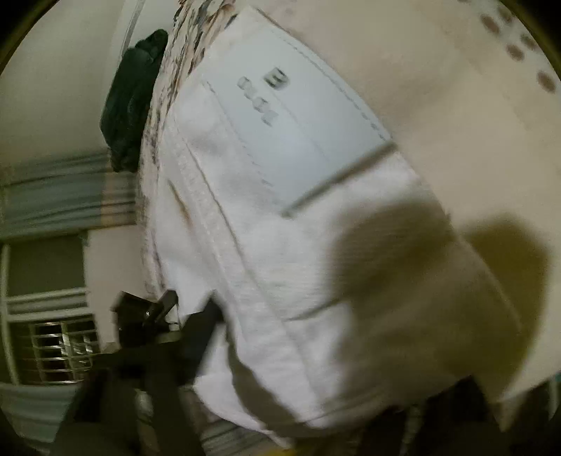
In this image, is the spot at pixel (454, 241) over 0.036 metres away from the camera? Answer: Yep
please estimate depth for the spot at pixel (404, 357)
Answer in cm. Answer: About 8.4 centimetres
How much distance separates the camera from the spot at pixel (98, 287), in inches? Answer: About 53.1 inches
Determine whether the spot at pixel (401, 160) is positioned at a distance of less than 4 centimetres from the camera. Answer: Nope
